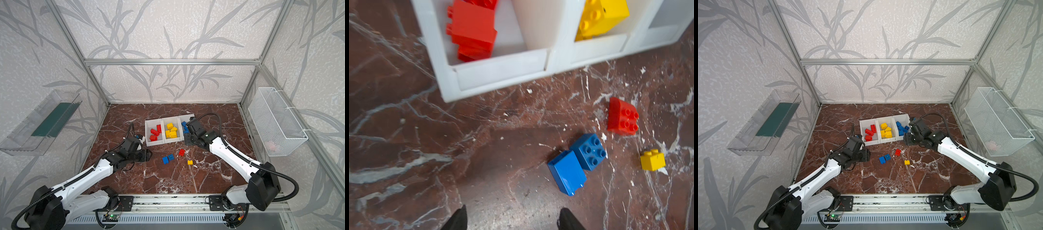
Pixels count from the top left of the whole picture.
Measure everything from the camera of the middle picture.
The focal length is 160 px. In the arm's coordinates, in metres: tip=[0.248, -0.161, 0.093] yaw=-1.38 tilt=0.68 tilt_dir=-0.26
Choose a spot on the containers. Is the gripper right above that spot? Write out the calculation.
Containers: at (499, 72)
Going straight down, the gripper lands at: (484, 186)
Error right in the image ≈ 0.004 m
Error up in the image ≈ 0.102 m
Image right, in the arm's axes = (cos(yaw), sin(yaw)) = (cos(-1.38), sin(-1.38)) = (0.190, -0.982)
Image up, in the arm's axes = (-sin(yaw), cos(yaw)) = (0.982, 0.190)
Move = error right × image right + error up × image up = 0.004 × (0.190, -0.982) + 0.102 × (0.982, 0.190) = (0.101, 0.015) m
Goal = tip + move = (0.248, -0.161) + (0.101, 0.015) = (0.349, -0.146) m
Distance to move = √(0.101² + 0.015²) = 0.102 m
Lined up (within 0.02 m)? 0.102 ≥ 0.02, so no
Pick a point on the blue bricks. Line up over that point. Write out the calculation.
Blue bricks: at (567, 173)
Going straight down, the gripper lands at: (484, 186)
Error right in the image ≈ 0.094 m
Error up in the image ≈ 0.011 m
Image right, in the arm's axes = (cos(yaw), sin(yaw)) = (cos(-1.38), sin(-1.38)) = (0.190, -0.982)
Image up, in the arm's axes = (-sin(yaw), cos(yaw)) = (0.982, 0.190)
Move = error right × image right + error up × image up = 0.094 × (0.190, -0.982) + 0.011 × (0.982, 0.190) = (0.029, -0.090) m
Goal = tip + move = (0.248, -0.161) + (0.029, -0.090) = (0.277, -0.251) m
Distance to move = √(0.029² + (-0.090)²) = 0.095 m
Lined up already (within 0.02 m)? 0.095 ≥ 0.02, so no
